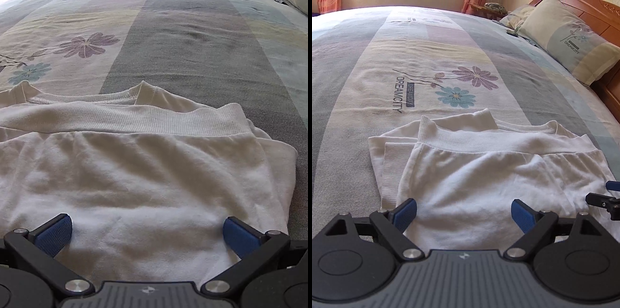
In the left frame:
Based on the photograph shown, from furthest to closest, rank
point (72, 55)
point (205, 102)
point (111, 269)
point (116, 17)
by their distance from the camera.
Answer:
point (116, 17) > point (72, 55) > point (205, 102) > point (111, 269)

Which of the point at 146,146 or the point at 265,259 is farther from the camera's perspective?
the point at 146,146

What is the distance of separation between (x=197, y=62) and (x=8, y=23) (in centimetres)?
58.2

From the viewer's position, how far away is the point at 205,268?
0.133 metres

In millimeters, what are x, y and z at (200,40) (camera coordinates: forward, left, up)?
(367, -80, 195)

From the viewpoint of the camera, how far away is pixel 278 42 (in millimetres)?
388

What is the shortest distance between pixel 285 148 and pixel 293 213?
58 mm

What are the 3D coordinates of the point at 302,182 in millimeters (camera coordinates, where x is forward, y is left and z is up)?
(186, -136, -25)

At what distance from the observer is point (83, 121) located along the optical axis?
0.209 meters

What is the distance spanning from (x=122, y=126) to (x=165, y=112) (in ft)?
0.152

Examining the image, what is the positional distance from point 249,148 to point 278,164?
1.13 inches

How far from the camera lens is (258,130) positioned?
0.691ft

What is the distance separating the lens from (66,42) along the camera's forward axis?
1.242ft

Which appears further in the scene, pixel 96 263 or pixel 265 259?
pixel 96 263

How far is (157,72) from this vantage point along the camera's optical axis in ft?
0.964

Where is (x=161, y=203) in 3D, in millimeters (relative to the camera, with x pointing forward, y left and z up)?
(162, -5, -34)

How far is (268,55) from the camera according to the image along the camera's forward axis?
34.8cm

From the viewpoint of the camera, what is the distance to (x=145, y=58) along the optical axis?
12.62 inches

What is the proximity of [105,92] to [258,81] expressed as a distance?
198 millimetres

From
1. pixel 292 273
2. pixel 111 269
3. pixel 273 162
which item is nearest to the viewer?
pixel 292 273

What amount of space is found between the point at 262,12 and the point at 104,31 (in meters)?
0.461

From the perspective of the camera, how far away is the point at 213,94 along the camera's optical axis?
0.857ft

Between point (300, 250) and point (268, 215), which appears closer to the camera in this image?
point (300, 250)
